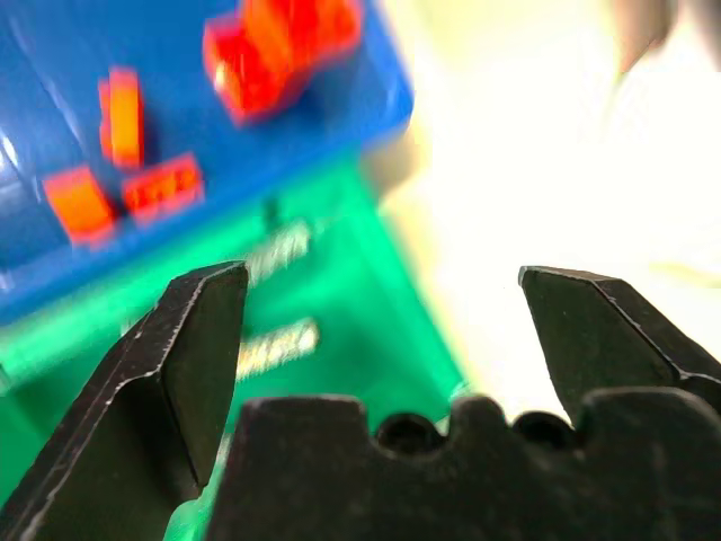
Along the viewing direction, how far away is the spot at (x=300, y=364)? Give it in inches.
around 8.1 inches
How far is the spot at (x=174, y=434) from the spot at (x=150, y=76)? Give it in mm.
around 192 millimeters
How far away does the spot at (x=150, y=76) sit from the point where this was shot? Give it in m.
around 0.203 meters
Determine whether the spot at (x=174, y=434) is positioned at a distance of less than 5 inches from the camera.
yes
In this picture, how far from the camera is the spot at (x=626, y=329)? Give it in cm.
around 6.9 centimeters
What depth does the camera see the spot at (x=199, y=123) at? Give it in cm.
around 20.7 centimeters
